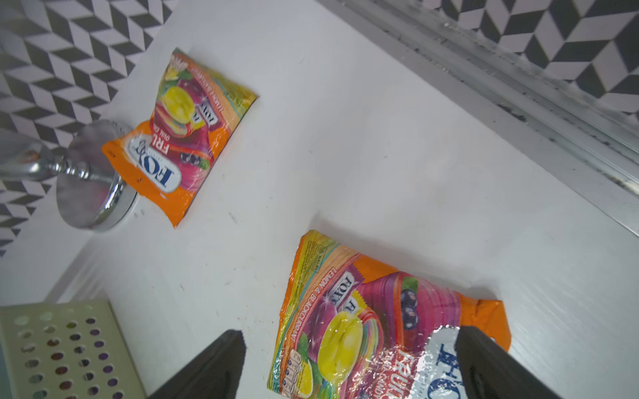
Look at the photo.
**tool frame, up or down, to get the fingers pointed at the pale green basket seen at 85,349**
down

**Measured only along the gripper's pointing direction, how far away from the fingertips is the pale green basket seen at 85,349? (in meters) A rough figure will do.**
0.08

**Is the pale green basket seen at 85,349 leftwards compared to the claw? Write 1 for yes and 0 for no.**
1

